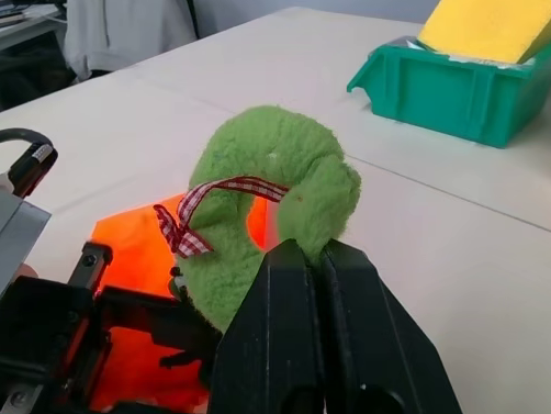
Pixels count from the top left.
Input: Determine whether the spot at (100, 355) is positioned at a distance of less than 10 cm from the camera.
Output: no
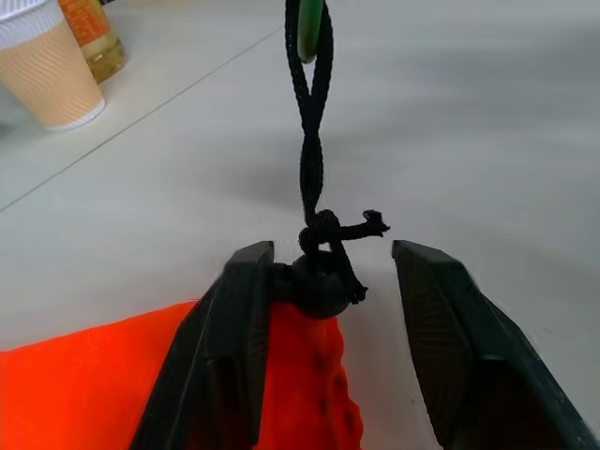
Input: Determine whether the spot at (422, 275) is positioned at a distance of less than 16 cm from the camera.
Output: yes
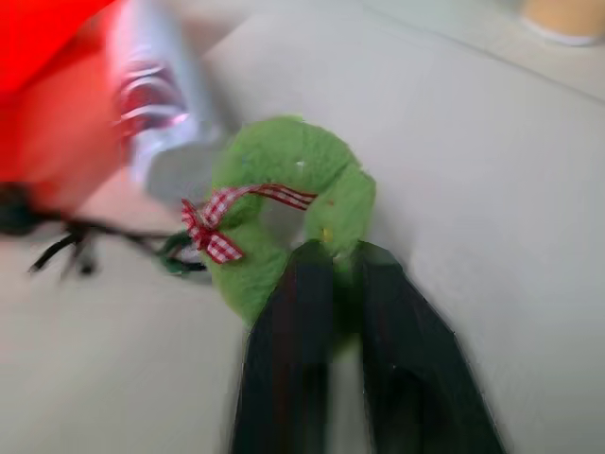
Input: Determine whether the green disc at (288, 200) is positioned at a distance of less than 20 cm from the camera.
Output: yes
